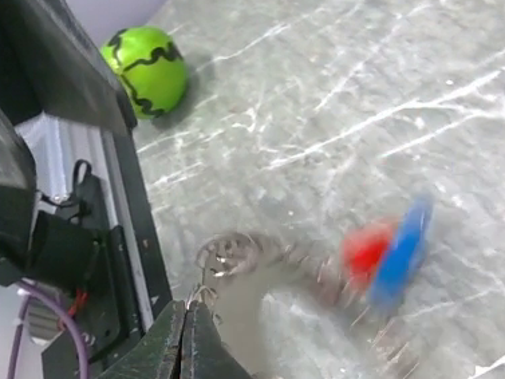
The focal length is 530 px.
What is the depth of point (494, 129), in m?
0.286
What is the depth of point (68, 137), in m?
0.625
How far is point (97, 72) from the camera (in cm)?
14.9
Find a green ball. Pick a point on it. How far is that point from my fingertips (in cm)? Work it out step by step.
Where the fingertips would meet: at (185, 313), depth ≈ 14.9 cm
Green ball: at (142, 55), depth ≈ 44.7 cm
Ahead = object depth − fingertip depth = 44.7 − 14.9 = 29.8 cm
Right of the fingertips ≈ -4.7 cm
Down from the fingertips ≈ -18.2 cm
Total distance = √(ahead² + right² + down²) = √(29.8² + (-4.7)² + (-18.2)²) = 35.2 cm
